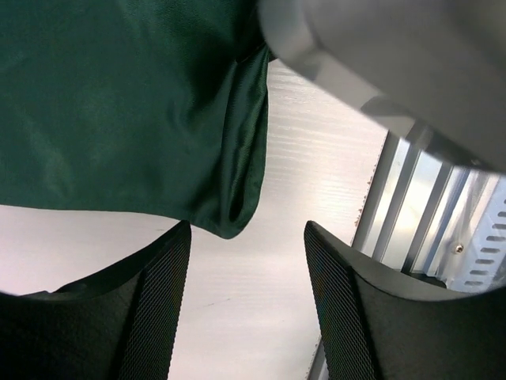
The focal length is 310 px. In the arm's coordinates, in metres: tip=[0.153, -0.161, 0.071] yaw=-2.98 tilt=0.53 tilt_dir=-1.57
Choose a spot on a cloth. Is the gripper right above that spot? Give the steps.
Cloth: pixel (134, 99)
Where the gripper would land: (243, 211)
Gap right in the picture ≈ -0.060 m
Gap up in the picture ≈ 0.056 m
Picture right, in the arm's axes = (cos(yaw), sin(yaw)) = (cos(-2.98), sin(-2.98)) = (-0.987, -0.161)
Picture up, in the arm's axes = (-sin(yaw), cos(yaw)) = (0.161, -0.987)
Move = gap right × picture right + gap up × picture up = -0.060 × (-0.987, -0.161) + 0.056 × (0.161, -0.987) = (0.068, -0.046) m
Goal = tip + move = (0.153, -0.161) + (0.068, -0.046) = (0.221, -0.207) m
Length of the move = √(0.068² + (-0.046)²) = 0.082 m
Lined up (within 0.02 m)? 0.082 ≥ 0.02, so no
